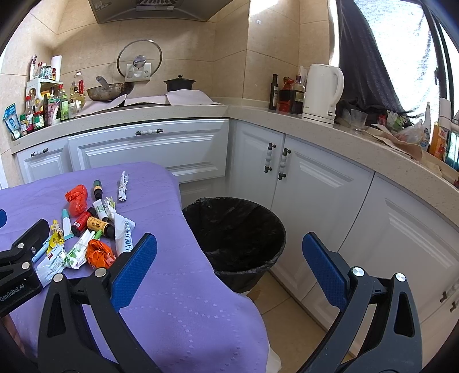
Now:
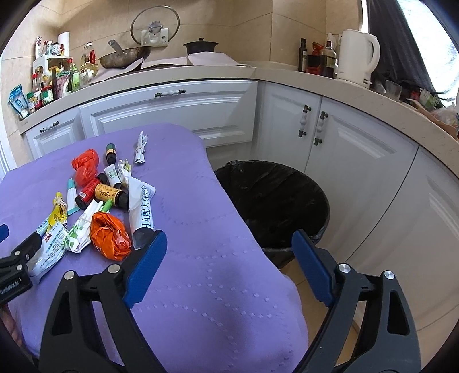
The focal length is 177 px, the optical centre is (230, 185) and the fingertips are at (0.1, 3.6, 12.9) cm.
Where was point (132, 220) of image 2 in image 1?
[118, 246]
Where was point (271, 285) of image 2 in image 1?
[221, 295]
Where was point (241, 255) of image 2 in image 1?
[197, 273]
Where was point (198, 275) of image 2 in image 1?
[166, 286]
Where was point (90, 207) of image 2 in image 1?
[85, 235]
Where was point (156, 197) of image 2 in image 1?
[136, 230]
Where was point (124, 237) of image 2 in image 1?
[113, 258]
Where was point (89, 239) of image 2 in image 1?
[85, 259]
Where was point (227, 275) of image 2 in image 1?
[187, 287]
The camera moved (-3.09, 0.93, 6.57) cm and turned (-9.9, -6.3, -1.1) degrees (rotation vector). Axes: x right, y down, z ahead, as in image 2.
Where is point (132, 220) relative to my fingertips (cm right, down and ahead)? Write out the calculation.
In image 1: (118, 246)
Lens distortion: too large to triangulate
Estimated depth ≈ 15.8 cm
Right of the camera ≈ -9.9 cm
Down from the camera ≈ 3.6 cm
From the fingertips = (right, down, depth) − fingertips = (-9.9, 3.6, 15.8) − (0.1, 3.6, 12.9) = (-10.0, 0.0, 2.9) cm
Between the fingers? no
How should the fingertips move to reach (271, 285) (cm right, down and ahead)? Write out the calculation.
In image 1: (221, 295)
Lens distortion: too large to triangulate
Estimated depth ≈ 13.8 cm
Right of the camera ≈ 3.7 cm
Down from the camera ≈ 9.0 cm
From the fingertips = (right, down, depth) − fingertips = (3.7, 9.0, 13.8) − (0.1, 3.6, 12.9) = (3.6, 5.4, 0.9) cm
Between the fingers? no
